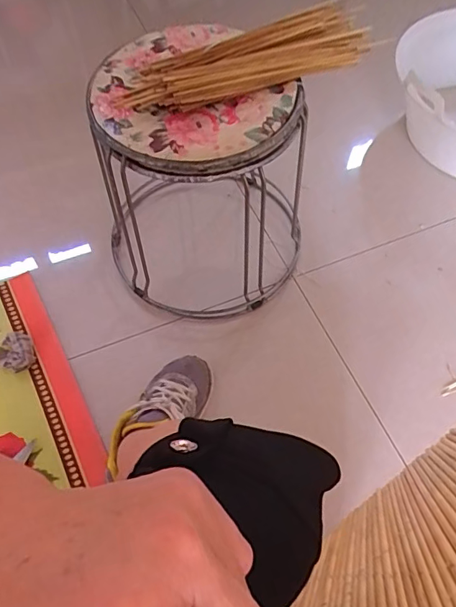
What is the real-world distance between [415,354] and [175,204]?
0.610 metres

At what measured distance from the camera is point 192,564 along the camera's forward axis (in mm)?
136

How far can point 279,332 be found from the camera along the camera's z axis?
87.1 centimetres

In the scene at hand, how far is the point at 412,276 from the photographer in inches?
35.93

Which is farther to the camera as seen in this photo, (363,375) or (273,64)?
(363,375)

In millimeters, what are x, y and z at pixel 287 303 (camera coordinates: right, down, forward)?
(111, -1, 899)

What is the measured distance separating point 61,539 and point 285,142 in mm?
596

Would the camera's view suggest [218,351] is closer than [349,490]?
No

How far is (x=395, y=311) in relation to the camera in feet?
2.854

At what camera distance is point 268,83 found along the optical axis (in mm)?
653

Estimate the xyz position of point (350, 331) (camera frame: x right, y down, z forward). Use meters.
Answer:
(0.219, 0.050, 0.856)

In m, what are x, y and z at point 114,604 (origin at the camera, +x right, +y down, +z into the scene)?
(-0.029, 0.075, 0.120)

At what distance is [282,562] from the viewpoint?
307mm

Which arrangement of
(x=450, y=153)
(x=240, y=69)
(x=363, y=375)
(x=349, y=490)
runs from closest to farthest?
(x=240, y=69)
(x=349, y=490)
(x=363, y=375)
(x=450, y=153)

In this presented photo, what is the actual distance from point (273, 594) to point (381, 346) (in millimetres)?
590

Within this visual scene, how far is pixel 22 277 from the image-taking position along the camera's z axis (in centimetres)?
94.8

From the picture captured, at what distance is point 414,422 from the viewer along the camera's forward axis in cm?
77.1

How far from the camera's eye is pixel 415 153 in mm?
1114

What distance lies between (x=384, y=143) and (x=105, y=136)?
2.581 ft

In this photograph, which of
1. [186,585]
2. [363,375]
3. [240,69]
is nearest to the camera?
[186,585]

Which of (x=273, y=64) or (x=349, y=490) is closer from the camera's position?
(x=273, y=64)

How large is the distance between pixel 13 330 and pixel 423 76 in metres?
1.112

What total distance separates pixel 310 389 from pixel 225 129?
1.447 feet
